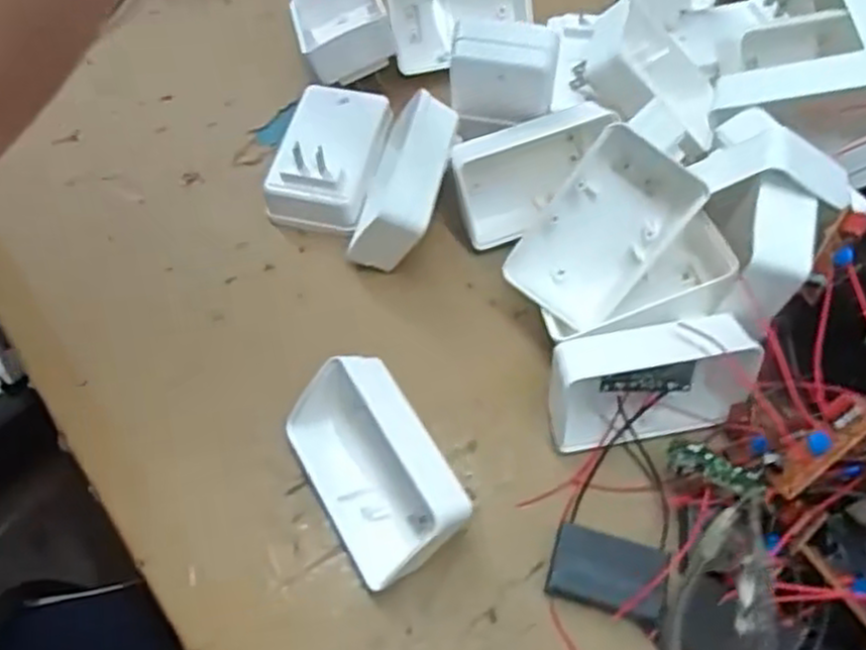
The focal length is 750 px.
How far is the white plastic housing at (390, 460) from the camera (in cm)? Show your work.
Edges: (314, 377), (428, 558)
Actual size ~ 9.5 cm
Apparent size = sqrt((428 - 314)**2 + (558 - 377)**2) = 214 px
Distance from the camera = focal length * actual size / apparent size = 750 * 9.5 / 214 = 33.3 cm
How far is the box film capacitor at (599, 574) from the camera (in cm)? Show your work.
Edges: (550, 558), (664, 591)
Actual size ~ 5.1 cm
Apparent size = sqrt((664 - 550)**2 + (591 - 558)**2) = 119 px
Distance from the camera = focal length * actual size / apparent size = 750 * 5.1 / 119 = 32.1 cm
